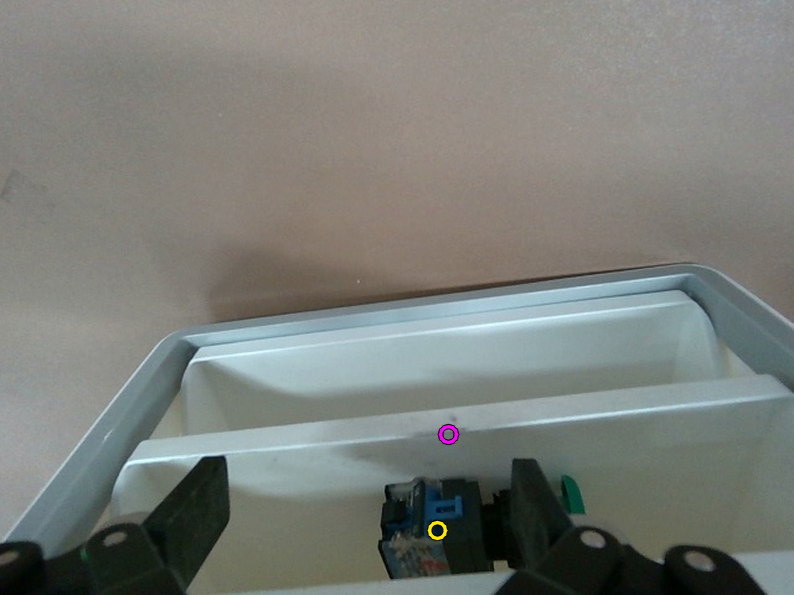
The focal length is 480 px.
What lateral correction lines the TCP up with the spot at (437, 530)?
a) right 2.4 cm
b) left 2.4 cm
a

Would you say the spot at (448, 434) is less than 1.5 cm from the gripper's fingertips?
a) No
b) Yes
a

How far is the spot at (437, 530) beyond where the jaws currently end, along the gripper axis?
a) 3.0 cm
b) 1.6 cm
b

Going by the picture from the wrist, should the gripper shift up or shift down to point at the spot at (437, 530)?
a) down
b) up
a

